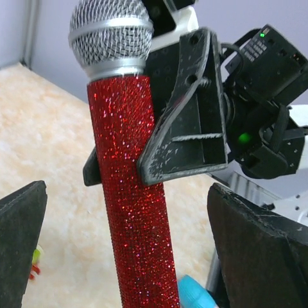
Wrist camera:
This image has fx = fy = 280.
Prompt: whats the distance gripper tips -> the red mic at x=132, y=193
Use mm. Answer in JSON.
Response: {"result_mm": 17}

